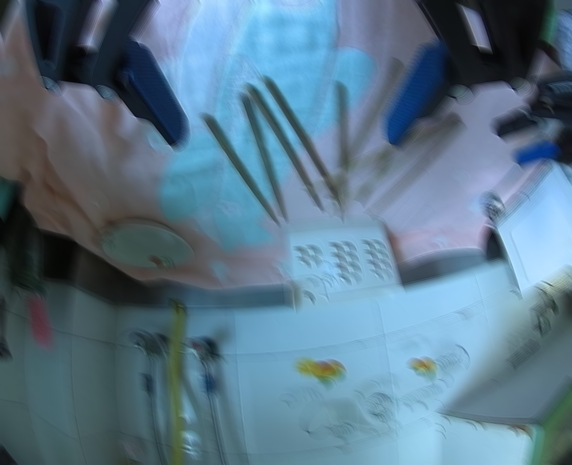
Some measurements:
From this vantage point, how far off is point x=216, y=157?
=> Approximately 10.9 inches
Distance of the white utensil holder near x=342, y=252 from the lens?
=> Approximately 16.1 inches
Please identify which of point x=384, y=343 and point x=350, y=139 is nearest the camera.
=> Point x=350, y=139
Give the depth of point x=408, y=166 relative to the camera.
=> Approximately 12.7 inches
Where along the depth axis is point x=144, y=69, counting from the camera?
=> Approximately 2.3 inches
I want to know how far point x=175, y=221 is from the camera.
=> Approximately 15.4 inches
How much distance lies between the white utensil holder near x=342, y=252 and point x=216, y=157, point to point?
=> Approximately 10.1 inches
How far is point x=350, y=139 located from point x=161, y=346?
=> Approximately 21.3 inches
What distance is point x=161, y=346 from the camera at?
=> Approximately 17.8 inches
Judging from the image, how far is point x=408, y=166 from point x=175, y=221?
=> Approximately 15.2 inches
